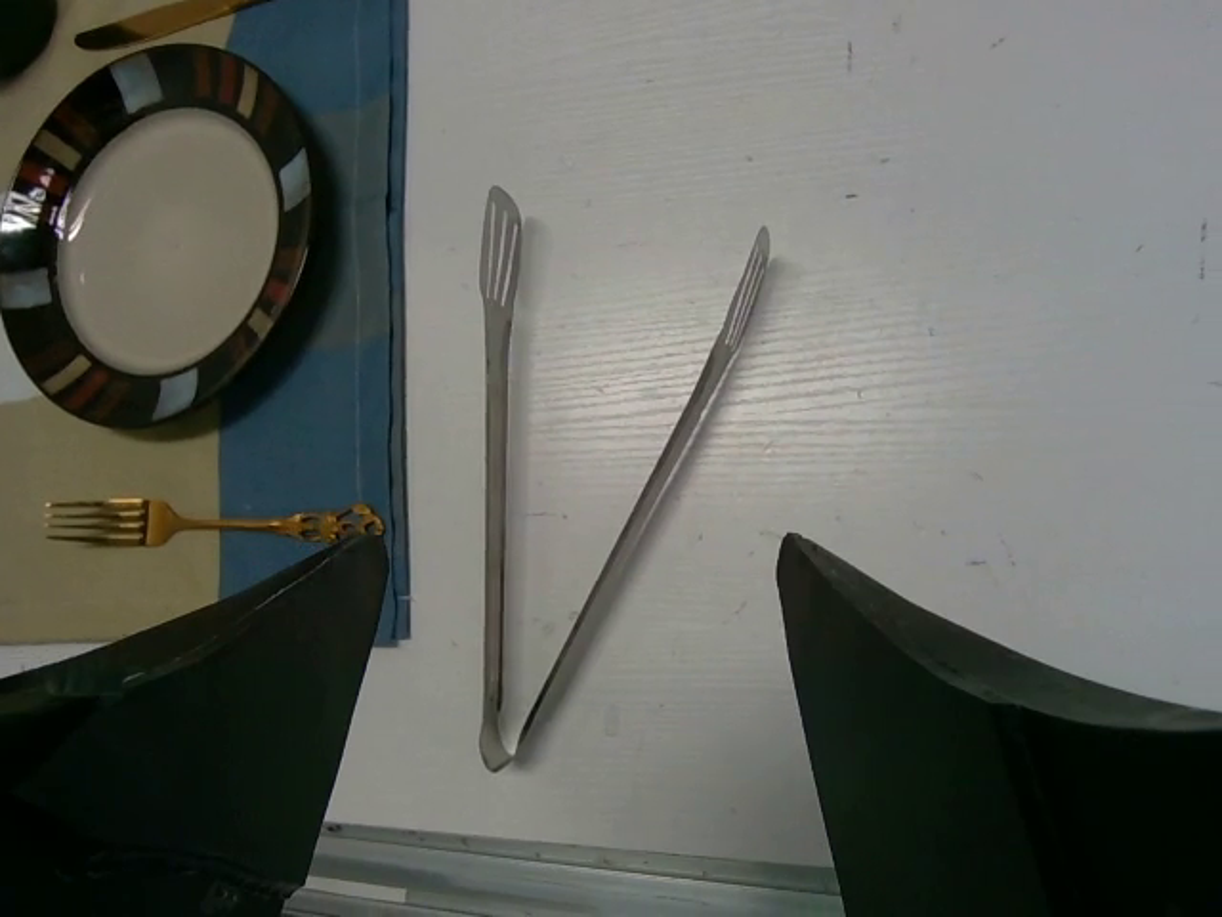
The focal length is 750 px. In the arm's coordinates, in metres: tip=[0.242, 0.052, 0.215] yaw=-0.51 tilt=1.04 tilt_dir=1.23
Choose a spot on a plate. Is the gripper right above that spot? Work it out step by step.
Plate: at (155, 214)
Spot straight below the gripper: (720, 563)
Gap right in the image ≈ -0.330 m
Gap up in the image ≈ 0.201 m
Image right, in the arm's axes = (cos(yaw), sin(yaw)) = (cos(-0.51), sin(-0.51)) = (0.873, -0.488)
Image up, in the arm's axes = (-sin(yaw), cos(yaw)) = (0.488, 0.873)
Move = gap right * image right + gap up * image up = -0.330 * (0.873, -0.488) + 0.201 * (0.488, 0.873) = (-0.190, 0.337) m
New position = tip + move = (0.242, 0.052) + (-0.190, 0.337) = (0.052, 0.389) m
Length of the move = sqrt((-0.190)^2 + 0.337^2) = 0.387 m
Lined up (within 0.02 m)? 0.387 >= 0.02, so no
